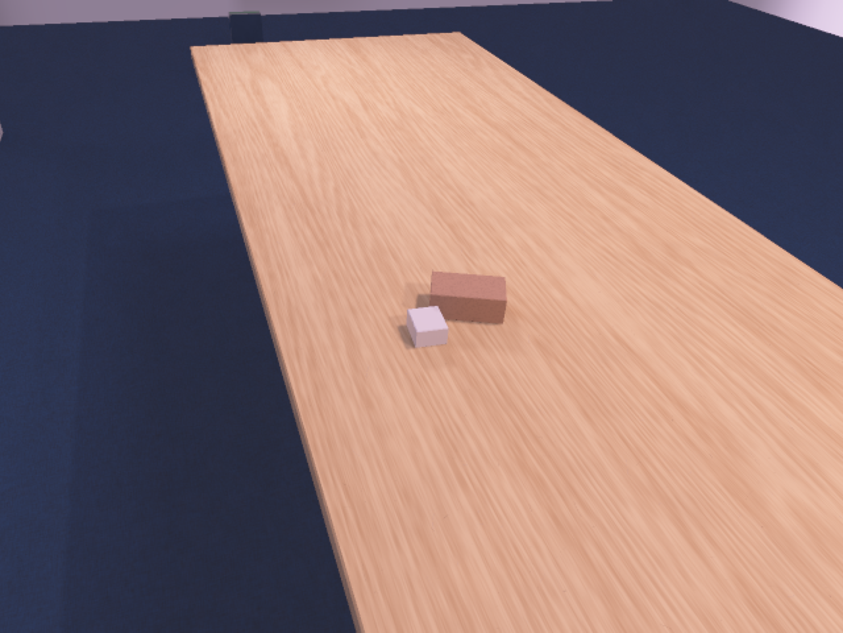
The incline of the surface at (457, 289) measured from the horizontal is 1 deg.
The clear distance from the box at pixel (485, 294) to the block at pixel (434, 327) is 5 millimetres.
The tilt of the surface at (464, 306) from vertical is 0 deg.
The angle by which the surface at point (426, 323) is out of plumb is 88 deg.
